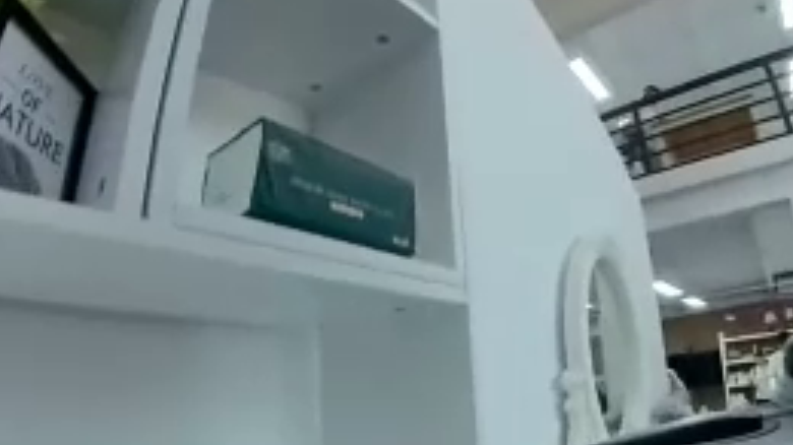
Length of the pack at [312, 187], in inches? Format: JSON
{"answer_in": 6.8}
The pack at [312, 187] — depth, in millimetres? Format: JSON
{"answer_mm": 318}
